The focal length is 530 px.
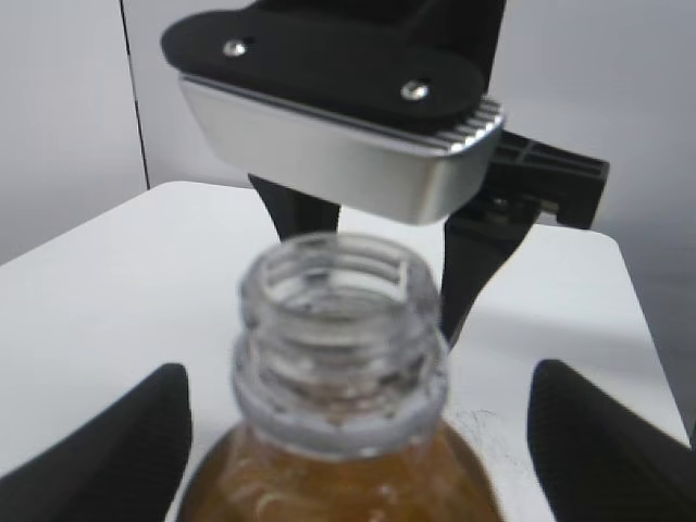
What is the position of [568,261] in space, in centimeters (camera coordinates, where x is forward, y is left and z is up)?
(44.1, -18.1, -1.5)

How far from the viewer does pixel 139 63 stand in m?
0.57

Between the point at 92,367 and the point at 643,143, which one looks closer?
the point at 92,367

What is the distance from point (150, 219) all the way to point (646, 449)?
471 millimetres

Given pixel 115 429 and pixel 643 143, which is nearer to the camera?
pixel 115 429

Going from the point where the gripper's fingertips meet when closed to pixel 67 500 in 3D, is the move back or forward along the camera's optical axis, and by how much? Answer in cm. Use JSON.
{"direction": "back", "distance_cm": 4.8}

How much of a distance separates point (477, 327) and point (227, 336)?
0.16m

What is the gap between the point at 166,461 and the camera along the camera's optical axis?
0.346 ft

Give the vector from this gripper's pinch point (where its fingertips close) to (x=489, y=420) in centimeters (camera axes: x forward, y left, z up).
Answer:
(16.7, -7.3, -5.9)

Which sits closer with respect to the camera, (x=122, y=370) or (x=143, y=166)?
(x=122, y=370)

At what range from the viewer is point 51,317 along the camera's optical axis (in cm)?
35.5

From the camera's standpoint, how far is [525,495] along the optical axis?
24.7 cm

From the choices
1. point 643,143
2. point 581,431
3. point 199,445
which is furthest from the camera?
point 643,143

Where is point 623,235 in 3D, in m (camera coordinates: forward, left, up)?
(0.498, -0.254, 0.007)

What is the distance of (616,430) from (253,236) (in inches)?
15.77

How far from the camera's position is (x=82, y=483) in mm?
76

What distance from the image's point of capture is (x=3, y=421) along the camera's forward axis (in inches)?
10.84

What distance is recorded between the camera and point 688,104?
0.43m

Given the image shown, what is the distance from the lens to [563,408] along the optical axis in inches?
3.99

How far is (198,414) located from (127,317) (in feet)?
0.36

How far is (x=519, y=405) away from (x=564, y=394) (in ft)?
0.69

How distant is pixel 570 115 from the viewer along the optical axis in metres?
0.46

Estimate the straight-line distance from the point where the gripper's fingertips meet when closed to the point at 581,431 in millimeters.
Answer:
46

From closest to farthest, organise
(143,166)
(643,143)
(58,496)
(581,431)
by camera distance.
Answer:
(58,496)
(581,431)
(643,143)
(143,166)

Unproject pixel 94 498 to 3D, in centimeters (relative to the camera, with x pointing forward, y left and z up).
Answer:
(7.9, 3.7, -3.7)

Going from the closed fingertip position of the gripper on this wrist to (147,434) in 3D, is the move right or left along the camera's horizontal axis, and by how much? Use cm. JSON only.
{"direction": "left", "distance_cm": 3.9}

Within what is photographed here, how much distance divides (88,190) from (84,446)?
555 mm
